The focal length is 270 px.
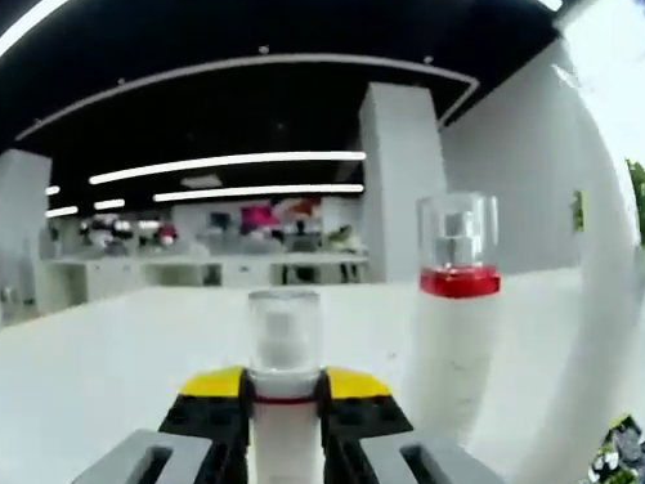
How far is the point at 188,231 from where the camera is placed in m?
4.353

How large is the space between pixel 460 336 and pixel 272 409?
0.302ft

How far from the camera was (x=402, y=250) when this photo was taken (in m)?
2.538

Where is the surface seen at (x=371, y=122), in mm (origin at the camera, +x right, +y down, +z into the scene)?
(547, -1263, 2699)

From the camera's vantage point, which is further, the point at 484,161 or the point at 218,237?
the point at 218,237

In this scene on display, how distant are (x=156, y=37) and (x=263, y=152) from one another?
9.105ft

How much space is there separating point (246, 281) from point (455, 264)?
7.214ft

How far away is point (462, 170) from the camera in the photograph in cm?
306.6

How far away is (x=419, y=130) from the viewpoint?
8.381 feet

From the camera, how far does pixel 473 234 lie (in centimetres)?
12.3

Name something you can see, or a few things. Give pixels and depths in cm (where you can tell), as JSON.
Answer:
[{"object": "red-collared bottle", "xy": [452, 317], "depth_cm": 11.9}, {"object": "small clear-capped bottle", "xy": [285, 394]}]

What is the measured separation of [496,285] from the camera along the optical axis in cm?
11.5

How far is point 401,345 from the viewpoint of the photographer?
1.195 feet

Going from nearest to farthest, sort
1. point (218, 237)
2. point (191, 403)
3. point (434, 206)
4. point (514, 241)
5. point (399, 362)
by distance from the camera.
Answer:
point (191, 403), point (434, 206), point (399, 362), point (514, 241), point (218, 237)

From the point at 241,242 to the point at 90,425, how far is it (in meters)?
4.430

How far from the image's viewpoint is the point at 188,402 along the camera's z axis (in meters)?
0.073

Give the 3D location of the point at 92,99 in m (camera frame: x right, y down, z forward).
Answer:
(-2.590, -1.733, 2.001)
